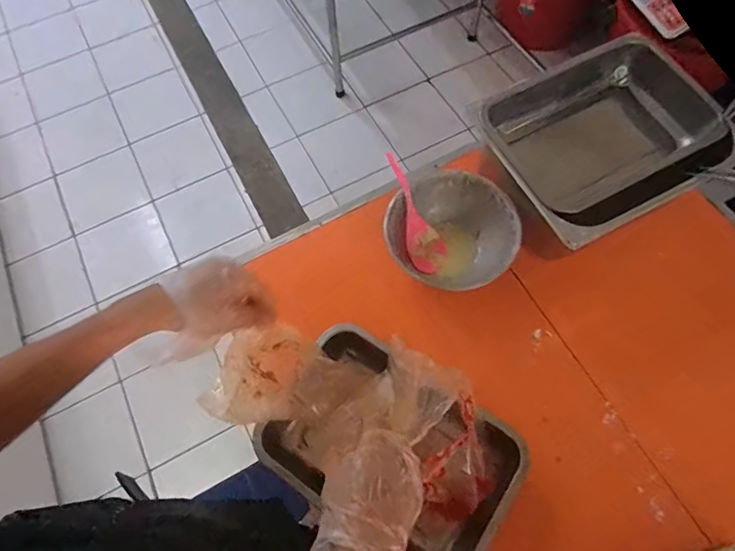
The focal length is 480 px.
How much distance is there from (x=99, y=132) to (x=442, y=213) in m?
1.78

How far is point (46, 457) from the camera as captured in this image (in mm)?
1435

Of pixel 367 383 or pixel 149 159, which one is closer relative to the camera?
pixel 367 383

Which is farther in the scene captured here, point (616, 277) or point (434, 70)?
point (434, 70)

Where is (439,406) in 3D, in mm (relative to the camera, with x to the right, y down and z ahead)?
(82, 149, 541)

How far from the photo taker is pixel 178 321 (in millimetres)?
458

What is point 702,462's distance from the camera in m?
0.63

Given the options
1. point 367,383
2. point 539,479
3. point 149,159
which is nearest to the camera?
point 367,383

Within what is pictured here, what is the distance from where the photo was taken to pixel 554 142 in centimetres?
75.8

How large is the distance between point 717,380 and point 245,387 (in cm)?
64.7

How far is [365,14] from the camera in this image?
2213mm

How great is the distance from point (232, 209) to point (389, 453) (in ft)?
5.04

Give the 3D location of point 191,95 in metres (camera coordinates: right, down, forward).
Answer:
(-0.751, -0.769, 2.050)

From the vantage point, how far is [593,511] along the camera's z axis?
655 millimetres

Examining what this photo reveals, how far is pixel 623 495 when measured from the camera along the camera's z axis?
0.64 m

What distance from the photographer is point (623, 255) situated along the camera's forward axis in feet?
2.61

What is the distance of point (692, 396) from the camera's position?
2.219ft

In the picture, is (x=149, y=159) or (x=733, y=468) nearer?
(x=733, y=468)

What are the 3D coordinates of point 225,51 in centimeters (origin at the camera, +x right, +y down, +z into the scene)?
(-63.5, -99.9, 214.6)

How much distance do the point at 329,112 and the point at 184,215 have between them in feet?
2.31

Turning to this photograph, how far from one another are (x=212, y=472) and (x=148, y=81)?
64.28 inches

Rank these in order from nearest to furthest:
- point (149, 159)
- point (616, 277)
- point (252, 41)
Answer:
1. point (616, 277)
2. point (149, 159)
3. point (252, 41)

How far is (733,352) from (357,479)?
0.59 meters
